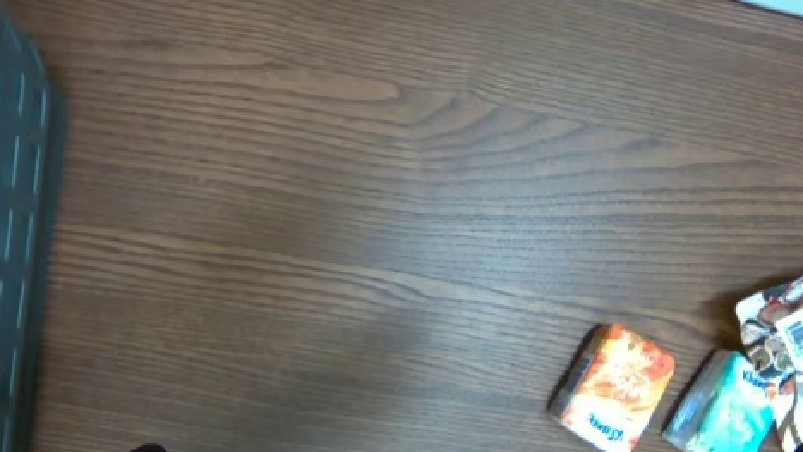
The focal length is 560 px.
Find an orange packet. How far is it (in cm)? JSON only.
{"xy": [606, 401], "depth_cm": 35.4}
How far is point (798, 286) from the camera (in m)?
0.39
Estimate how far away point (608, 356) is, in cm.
35.6
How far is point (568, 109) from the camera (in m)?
0.39
